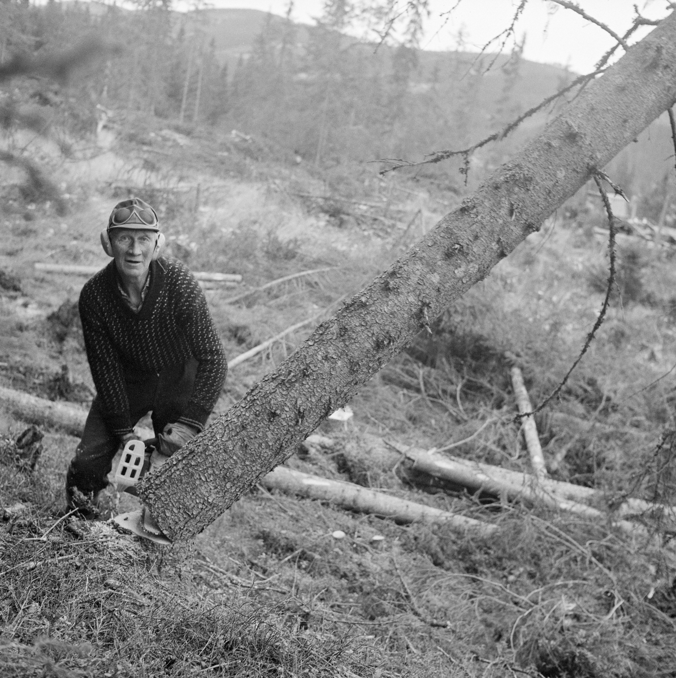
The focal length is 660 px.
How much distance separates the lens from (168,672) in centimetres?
212

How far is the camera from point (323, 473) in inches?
219

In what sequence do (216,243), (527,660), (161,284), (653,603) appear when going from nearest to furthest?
1. (161,284)
2. (527,660)
3. (653,603)
4. (216,243)

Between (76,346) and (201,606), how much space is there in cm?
479

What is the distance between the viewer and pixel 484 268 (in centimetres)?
276

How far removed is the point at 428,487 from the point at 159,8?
3745cm

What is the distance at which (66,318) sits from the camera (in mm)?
6996

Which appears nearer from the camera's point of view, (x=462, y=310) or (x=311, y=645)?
(x=311, y=645)

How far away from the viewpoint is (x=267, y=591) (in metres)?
3.55

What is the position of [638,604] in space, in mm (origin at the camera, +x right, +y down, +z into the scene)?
(2113, 1871, 4613)

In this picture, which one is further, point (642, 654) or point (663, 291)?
point (663, 291)

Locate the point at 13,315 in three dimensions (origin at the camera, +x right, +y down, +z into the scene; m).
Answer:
(-3.43, -0.25, 6.93)

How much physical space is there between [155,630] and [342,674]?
2.35 ft

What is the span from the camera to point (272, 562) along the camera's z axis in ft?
13.4

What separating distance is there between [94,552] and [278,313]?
6.22 m

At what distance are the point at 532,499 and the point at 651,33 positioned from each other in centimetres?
375

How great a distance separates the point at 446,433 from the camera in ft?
22.6

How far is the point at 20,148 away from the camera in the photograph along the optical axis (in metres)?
3.36

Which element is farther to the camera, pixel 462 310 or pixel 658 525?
pixel 462 310

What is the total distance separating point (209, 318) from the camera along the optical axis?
3289 mm

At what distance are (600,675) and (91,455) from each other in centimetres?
311

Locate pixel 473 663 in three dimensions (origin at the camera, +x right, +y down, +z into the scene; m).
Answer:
(0.71, 1.70, 3.44)

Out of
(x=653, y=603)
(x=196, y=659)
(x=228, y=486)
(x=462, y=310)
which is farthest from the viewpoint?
(x=462, y=310)
